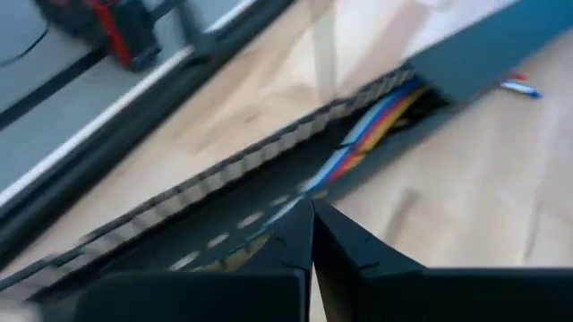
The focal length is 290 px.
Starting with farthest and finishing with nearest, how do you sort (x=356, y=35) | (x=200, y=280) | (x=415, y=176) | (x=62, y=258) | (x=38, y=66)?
(x=38, y=66) → (x=356, y=35) → (x=415, y=176) → (x=62, y=258) → (x=200, y=280)

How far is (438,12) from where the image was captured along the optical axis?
31.7 centimetres

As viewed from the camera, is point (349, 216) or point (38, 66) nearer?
point (349, 216)

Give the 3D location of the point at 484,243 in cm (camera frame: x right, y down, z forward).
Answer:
(13.6, 5.5, 19.9)

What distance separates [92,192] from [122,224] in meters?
0.03

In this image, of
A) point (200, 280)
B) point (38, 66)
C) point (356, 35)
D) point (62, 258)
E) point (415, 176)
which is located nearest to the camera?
point (200, 280)

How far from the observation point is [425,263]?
189mm

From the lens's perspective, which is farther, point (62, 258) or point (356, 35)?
point (356, 35)

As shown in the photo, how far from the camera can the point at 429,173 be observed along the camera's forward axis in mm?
221

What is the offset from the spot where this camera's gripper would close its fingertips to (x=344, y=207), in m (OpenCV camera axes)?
(0.028, 0.011, 0.092)

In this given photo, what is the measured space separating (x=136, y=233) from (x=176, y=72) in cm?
12.1

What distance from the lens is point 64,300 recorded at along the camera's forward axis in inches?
6.30

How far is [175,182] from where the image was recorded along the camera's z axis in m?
0.20

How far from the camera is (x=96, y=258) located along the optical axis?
172 mm

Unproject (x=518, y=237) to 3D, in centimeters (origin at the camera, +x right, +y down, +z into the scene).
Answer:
(16.3, 5.2, 20.3)

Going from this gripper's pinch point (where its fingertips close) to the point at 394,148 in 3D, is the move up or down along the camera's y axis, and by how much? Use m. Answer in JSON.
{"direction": "up", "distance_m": 0.032}

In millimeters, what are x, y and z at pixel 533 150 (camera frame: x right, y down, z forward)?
(204, -11, 240)

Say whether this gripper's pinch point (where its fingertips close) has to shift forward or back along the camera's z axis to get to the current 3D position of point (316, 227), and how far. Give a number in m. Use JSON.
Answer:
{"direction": "back", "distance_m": 0.023}

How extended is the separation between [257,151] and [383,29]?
192 mm

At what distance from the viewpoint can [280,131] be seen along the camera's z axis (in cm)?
22.1

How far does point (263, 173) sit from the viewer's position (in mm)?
208

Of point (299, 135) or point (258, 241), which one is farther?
point (299, 135)

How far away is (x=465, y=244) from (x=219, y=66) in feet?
0.76

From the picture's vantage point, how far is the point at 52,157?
0.627 feet

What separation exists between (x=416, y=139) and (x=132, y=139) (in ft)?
0.70

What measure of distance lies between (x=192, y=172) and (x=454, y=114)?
221mm

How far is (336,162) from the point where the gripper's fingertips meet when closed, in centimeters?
10.6
